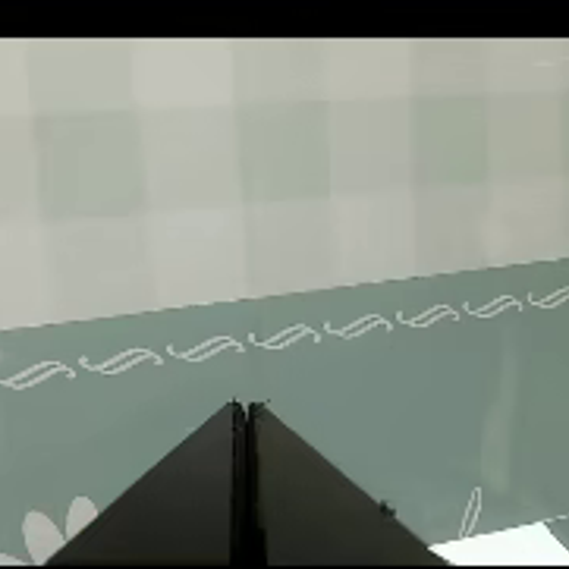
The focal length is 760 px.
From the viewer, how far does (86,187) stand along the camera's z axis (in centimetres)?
28.5

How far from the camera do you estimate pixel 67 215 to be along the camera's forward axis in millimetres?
284

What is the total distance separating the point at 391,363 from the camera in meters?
0.34

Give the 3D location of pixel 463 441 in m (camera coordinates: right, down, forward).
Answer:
(0.085, 0.075, 0.360)

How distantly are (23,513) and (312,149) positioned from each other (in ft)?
0.61

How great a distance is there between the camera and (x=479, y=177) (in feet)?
1.13

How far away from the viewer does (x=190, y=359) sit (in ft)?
1.01

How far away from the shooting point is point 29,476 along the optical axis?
0.949ft

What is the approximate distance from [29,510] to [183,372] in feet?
0.27

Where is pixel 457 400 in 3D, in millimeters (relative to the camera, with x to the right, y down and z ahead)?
(81, 55, 356)

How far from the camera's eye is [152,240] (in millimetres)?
297

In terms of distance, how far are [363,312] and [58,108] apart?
0.498 ft

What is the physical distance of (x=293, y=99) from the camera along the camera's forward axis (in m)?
0.31

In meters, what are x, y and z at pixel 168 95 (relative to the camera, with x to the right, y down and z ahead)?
(-0.045, -0.072, 0.292)

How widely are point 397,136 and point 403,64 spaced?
30 millimetres

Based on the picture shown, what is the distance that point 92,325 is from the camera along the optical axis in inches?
11.53

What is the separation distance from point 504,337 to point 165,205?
0.17 metres

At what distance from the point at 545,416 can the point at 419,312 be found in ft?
0.30
